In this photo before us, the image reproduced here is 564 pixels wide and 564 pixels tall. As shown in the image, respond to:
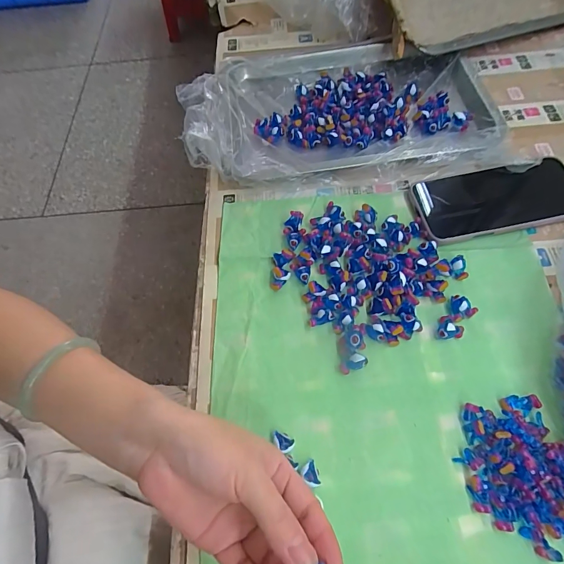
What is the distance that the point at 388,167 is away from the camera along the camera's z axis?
1.251ft

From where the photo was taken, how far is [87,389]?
0.23 m

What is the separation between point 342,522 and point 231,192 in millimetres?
321

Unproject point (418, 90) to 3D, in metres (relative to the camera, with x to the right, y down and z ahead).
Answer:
(0.168, -0.236, 0.447)

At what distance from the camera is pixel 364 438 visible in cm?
28.0

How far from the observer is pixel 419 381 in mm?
299

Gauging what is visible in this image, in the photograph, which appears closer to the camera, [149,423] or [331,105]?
[149,423]

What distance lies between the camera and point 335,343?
0.32 metres

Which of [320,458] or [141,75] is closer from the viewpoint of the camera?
[320,458]

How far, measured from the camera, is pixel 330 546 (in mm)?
195

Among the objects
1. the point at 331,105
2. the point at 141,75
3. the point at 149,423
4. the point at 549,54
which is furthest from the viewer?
the point at 141,75

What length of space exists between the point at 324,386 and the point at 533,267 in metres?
0.22

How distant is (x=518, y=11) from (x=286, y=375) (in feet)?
1.97

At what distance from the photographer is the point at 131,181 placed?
1.49 metres

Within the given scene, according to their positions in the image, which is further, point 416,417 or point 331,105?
point 331,105

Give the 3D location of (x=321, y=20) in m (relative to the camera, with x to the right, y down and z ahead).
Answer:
(0.053, -0.355, 0.493)

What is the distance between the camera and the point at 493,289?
1.077 feet

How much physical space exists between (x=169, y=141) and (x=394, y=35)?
1282mm

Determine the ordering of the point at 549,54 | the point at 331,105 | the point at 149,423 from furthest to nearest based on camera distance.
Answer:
the point at 549,54 → the point at 331,105 → the point at 149,423

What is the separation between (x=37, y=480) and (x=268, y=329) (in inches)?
8.80

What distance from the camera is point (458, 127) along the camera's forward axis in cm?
42.0

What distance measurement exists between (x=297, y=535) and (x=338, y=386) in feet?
0.41

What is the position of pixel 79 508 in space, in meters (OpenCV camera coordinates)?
(-0.161, 0.180, 0.289)
